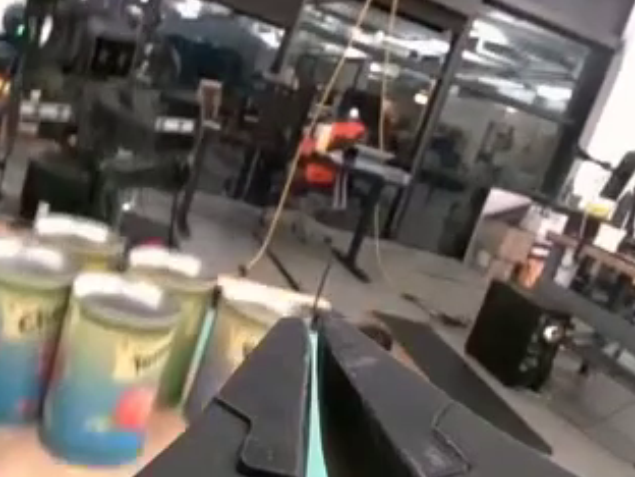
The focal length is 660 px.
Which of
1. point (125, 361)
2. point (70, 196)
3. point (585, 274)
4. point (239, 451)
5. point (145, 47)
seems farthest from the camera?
point (585, 274)

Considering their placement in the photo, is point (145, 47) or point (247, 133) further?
point (247, 133)

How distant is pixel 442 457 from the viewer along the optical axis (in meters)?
0.06

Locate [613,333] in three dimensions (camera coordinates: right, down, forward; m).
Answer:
(1.506, 0.484, 3.488)

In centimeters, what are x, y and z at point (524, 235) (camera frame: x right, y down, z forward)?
(167.6, -2.5, 554.9)

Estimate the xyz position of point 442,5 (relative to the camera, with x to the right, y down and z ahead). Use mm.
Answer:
(926, -1746, 5036)

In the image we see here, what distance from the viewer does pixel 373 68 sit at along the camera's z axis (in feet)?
16.52

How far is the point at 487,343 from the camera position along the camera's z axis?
12.623 feet

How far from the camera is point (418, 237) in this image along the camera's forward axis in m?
5.45

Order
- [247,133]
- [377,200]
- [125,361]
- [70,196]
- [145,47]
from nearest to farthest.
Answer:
[125,361] → [145,47] → [70,196] → [247,133] → [377,200]

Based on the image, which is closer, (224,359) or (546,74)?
(224,359)

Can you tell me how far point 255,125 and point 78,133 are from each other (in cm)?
399.8

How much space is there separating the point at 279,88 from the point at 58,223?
4.10 m

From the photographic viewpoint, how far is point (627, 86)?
5341 millimetres

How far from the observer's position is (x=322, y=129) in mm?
4709

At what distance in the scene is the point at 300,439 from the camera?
6.5 cm

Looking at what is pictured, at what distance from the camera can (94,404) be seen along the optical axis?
0.36 metres

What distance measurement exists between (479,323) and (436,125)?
1910mm

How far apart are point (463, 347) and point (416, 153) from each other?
1.83 m

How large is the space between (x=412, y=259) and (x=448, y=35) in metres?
1.85

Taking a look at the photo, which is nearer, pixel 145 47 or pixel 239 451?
pixel 239 451

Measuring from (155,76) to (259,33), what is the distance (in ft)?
13.93

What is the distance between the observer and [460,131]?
5.34 meters
